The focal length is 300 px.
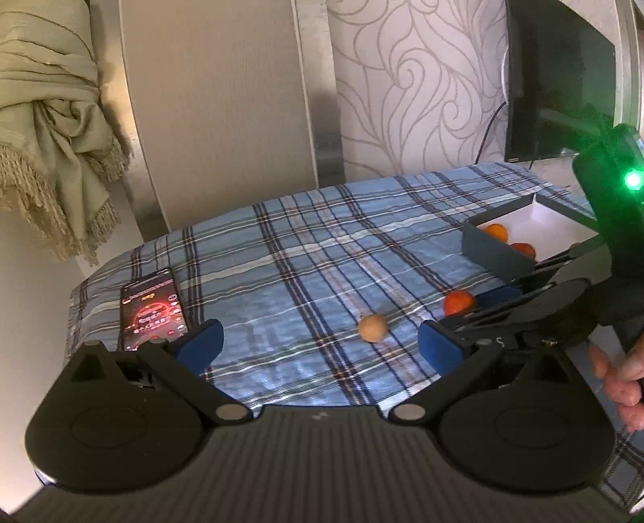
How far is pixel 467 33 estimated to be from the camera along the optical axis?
0.531 meters

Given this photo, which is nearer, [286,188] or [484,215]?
[484,215]

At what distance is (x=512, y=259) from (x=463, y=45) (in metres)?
0.612

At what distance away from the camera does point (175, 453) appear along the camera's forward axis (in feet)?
0.144

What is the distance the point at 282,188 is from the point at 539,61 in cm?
77.5

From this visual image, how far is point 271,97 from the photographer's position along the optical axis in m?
0.458

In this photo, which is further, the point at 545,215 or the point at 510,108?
the point at 510,108

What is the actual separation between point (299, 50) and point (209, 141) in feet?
0.722

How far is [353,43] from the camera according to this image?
0.490m

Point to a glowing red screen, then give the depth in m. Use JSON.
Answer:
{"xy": [154, 311], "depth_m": 0.284}

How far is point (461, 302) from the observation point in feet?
0.755

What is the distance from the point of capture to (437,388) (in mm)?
66

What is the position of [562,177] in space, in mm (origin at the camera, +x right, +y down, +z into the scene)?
(989, -310, 912)

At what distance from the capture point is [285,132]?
1.626ft

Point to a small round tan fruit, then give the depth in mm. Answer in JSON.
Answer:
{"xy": [373, 328], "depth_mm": 232}

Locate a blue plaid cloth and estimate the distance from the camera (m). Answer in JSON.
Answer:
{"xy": [305, 250], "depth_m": 0.368}

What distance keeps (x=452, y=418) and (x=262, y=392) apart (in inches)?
7.19

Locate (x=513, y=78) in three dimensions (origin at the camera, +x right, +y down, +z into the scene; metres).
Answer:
(0.472, -0.429, 0.533)

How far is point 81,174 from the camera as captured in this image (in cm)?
31.1

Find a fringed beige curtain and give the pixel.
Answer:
(52, 120)
